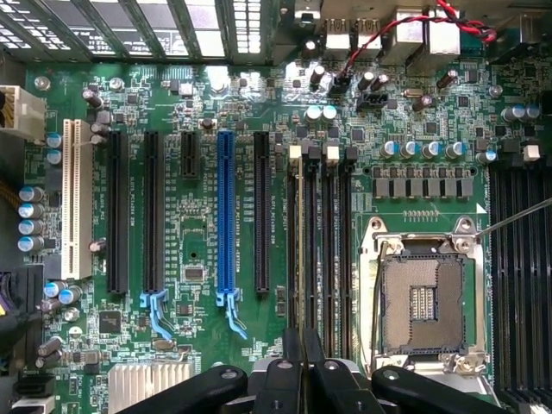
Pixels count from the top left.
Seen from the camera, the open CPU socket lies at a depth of 20 centimetres.
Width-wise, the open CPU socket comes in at 8 centimetres.
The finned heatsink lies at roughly 19 centimetres from the camera.
